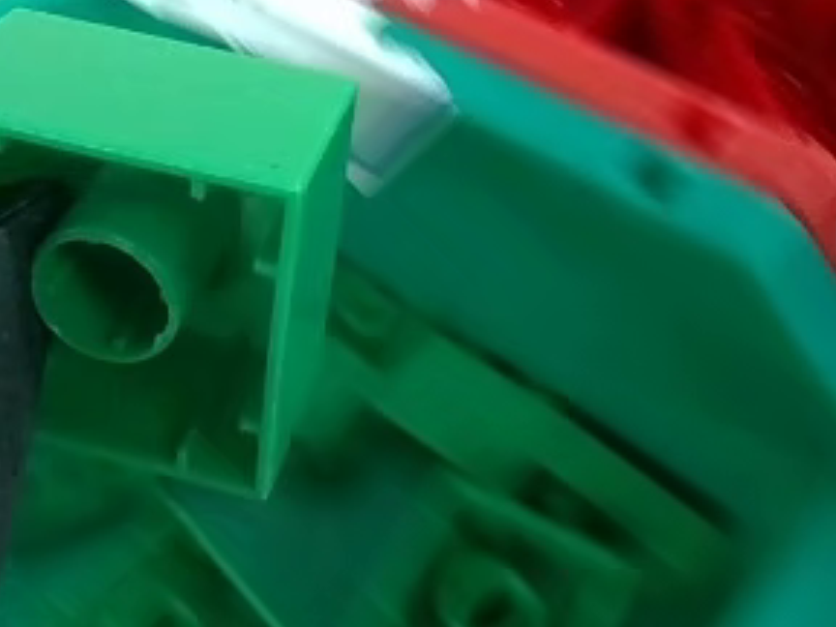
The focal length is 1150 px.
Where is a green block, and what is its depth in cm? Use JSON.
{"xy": [187, 265], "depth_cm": 9.5}
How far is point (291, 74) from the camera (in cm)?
10.9
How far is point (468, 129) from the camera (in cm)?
16.5
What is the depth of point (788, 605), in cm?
14.1
